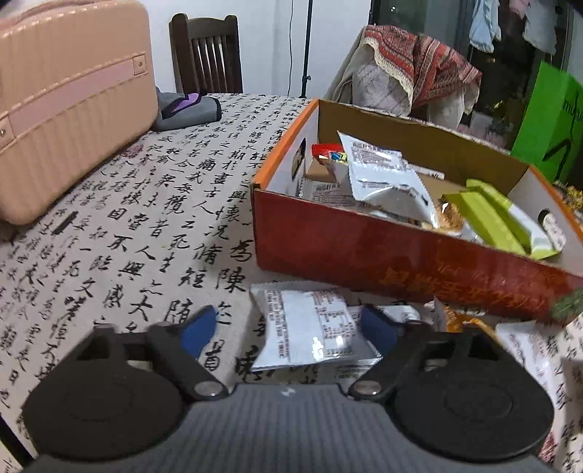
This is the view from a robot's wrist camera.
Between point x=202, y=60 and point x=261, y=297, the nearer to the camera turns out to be point x=261, y=297.
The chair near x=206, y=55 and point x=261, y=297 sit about 85.9 centimeters from each other.
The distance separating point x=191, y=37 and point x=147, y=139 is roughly 47.0 centimeters.
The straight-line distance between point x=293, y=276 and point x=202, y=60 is 81.6 centimeters.
